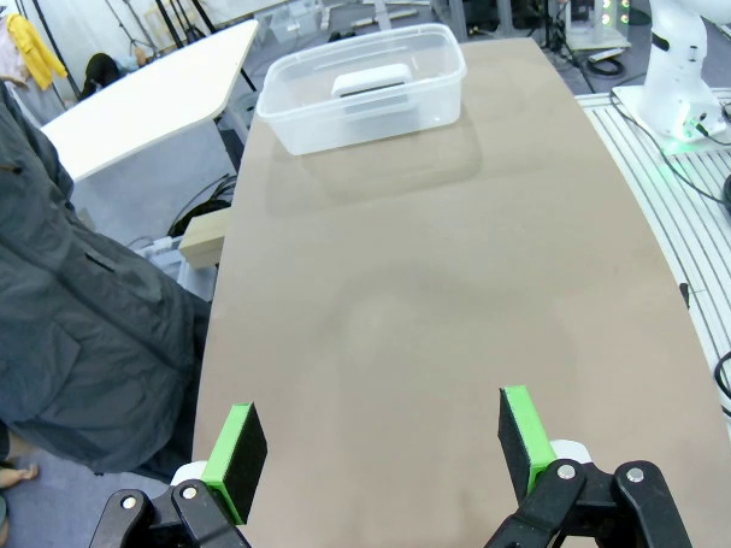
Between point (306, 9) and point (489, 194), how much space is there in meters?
3.442

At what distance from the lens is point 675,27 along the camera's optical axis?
55.1 centimetres

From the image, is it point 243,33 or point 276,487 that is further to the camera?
point 243,33

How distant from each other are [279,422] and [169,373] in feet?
0.805

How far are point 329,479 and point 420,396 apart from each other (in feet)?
0.425

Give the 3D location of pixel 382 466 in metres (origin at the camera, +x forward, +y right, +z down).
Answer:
(0.411, 0.016, 0.193)

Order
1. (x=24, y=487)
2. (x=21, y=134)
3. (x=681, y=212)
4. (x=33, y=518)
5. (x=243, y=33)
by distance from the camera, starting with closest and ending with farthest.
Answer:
(x=21, y=134) → (x=681, y=212) → (x=243, y=33) → (x=33, y=518) → (x=24, y=487)

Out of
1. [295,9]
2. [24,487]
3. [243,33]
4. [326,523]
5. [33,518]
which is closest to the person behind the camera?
[326,523]

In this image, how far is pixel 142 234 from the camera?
2266mm

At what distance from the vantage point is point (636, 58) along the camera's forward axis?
212.3 cm

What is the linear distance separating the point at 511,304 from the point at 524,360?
71 millimetres

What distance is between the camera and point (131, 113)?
1.078m

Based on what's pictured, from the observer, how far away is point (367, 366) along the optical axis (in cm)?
47.8

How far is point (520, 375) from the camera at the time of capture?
42.8 cm

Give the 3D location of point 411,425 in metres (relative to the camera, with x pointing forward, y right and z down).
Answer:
(0.428, 0.046, 0.155)

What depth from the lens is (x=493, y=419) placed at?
410 millimetres

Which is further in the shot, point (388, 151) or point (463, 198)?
point (388, 151)

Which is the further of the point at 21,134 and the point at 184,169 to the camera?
the point at 184,169

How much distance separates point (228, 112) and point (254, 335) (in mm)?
905

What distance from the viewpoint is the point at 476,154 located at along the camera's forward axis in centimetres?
62.2

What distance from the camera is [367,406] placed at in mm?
451

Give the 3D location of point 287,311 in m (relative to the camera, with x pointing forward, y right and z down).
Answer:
(0.547, -0.099, 0.047)

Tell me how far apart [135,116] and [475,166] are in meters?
0.965
